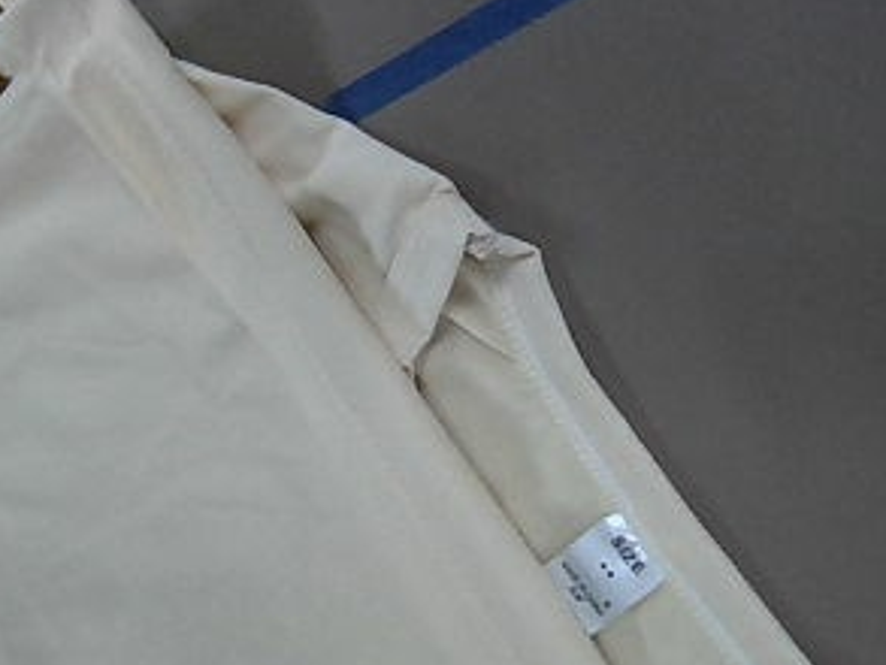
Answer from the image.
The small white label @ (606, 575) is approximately 2.3 cm in width.
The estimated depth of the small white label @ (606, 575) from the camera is 34.0 cm.
